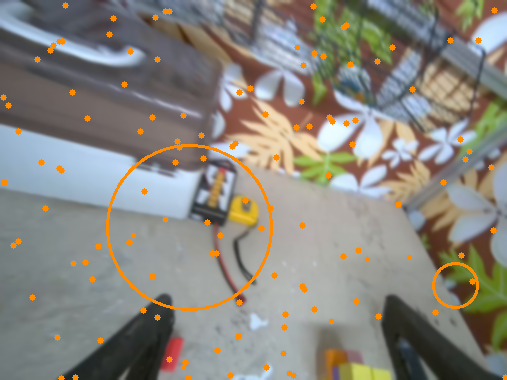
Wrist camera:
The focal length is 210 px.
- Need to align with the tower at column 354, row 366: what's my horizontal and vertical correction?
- 97 mm to the right and 220 mm down.
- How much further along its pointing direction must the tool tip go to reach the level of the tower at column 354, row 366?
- 82 mm.
